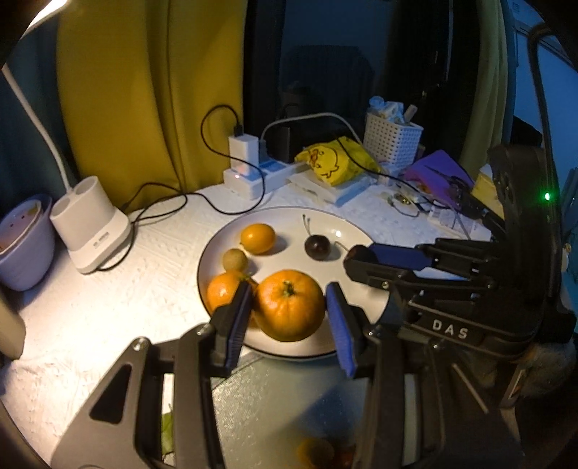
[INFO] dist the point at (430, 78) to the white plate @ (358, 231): 0.914 metres.
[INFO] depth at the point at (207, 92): 0.243 metres.
